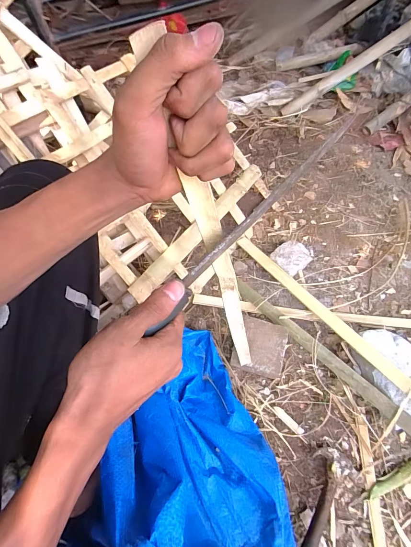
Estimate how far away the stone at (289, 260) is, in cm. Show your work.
Opposite edges: (279, 245), (304, 268)
Real size ≈ 8.7 cm
Apparent size = sqrt((304 - 279)^2 + (268 - 245)^2) = 34 px
Focal length ≈ 300 px
Depth = focal length * real size / apparent size = 300 * 8.7 / 34 = 76.8 cm
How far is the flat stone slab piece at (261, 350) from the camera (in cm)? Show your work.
Opposite edges: (269, 322), (253, 373)
Real size ≈ 11.1 cm
Apparent size = sqrt((269 - 253)^2 + (373 - 322)^2) = 53 px
Depth = focal length * real size / apparent size = 300 * 11.1 / 53 = 62.8 cm
